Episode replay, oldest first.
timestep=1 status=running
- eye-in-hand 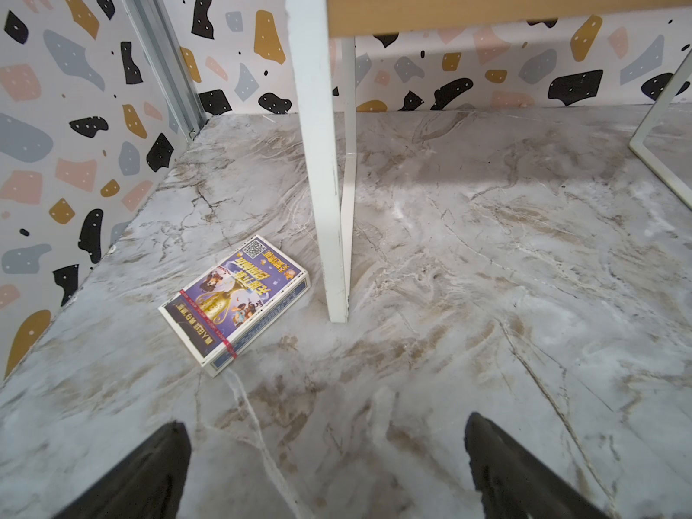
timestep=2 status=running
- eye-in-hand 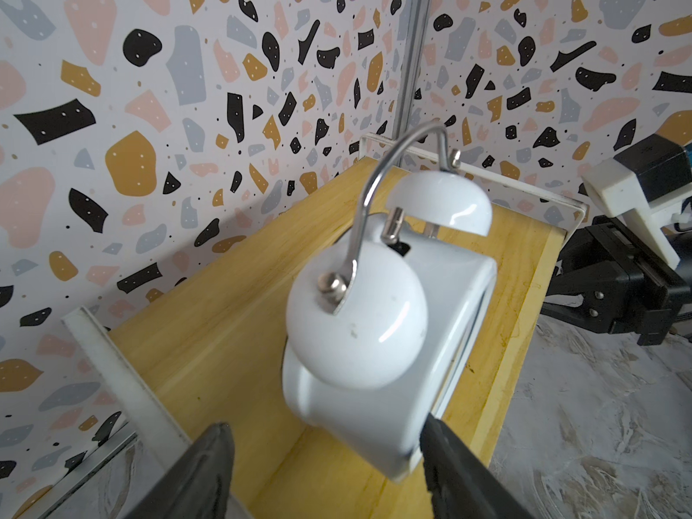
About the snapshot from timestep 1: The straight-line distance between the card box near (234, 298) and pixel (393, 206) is 16.0 centimetres.
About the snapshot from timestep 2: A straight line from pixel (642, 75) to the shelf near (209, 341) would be 74.2 centimetres long.
